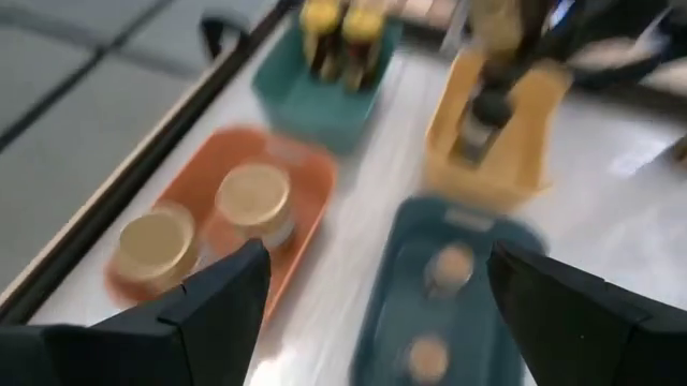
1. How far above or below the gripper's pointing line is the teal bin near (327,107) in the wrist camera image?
up 0.5 centimeters
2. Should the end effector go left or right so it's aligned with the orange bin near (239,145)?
left
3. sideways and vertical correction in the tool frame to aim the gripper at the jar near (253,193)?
left 8.8 centimeters, down 4.2 centimeters
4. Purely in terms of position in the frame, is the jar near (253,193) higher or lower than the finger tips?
higher
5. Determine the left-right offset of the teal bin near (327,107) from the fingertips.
left 3.9 centimeters
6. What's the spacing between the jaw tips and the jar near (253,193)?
20.2 centimeters
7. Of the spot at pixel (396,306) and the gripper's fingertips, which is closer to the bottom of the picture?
the spot at pixel (396,306)
